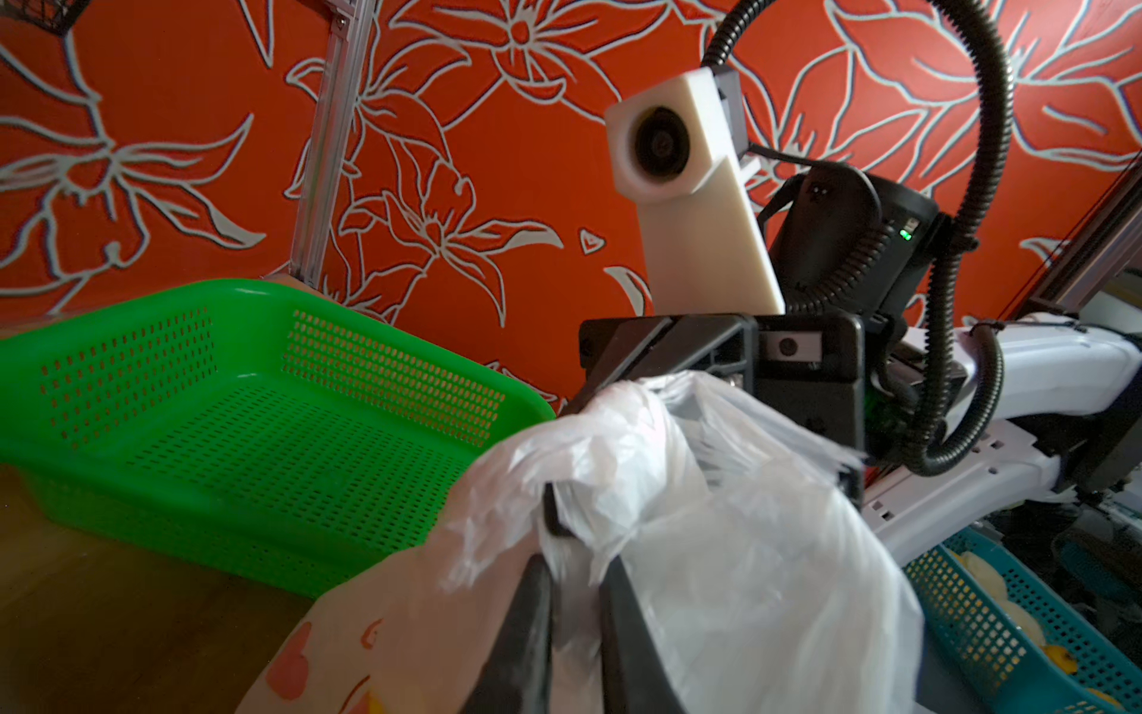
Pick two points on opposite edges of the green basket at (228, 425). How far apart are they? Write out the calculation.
Real size ≈ 25.9 cm
Edges: (220, 568), (303, 291)
Size in the image = √((303 - 220)² + (568 - 291)²) = 289 px
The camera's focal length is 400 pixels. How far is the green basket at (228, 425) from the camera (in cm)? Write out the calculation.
Depth = focal length × real size / size in the image = 400 × 25.9 / 289 = 35.8 cm
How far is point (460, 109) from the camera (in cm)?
59.3
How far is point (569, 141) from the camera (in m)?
0.581
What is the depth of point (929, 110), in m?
0.495
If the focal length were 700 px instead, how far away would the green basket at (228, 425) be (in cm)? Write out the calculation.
Depth = focal length × real size / size in the image = 700 × 25.9 / 289 = 62.7 cm
